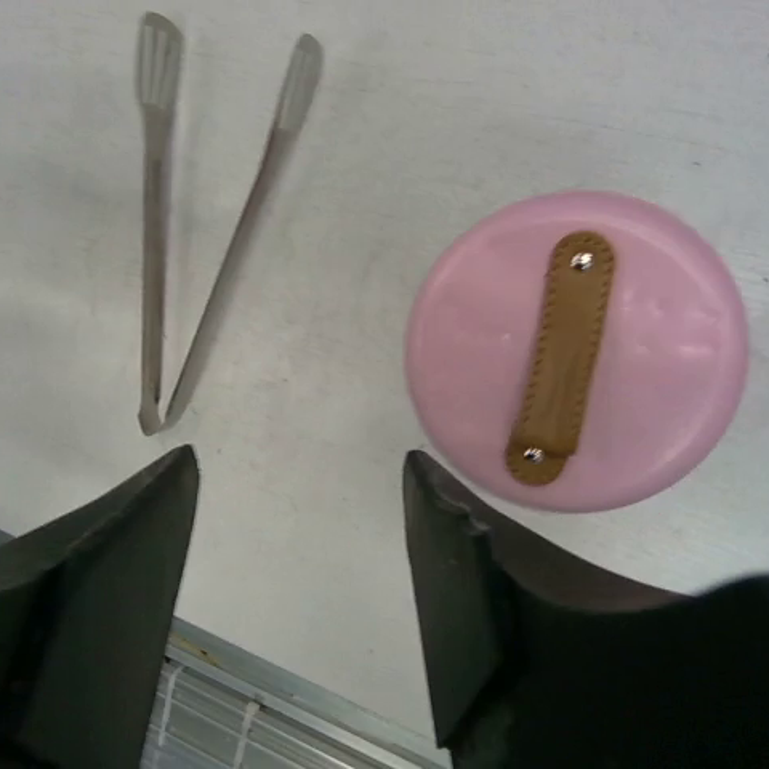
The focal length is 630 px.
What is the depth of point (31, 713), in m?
0.066
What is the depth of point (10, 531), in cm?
52.1
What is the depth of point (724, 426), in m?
0.189
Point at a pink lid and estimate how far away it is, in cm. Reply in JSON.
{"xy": [668, 380], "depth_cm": 18.5}
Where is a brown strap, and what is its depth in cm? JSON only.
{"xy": [579, 276], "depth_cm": 19.0}
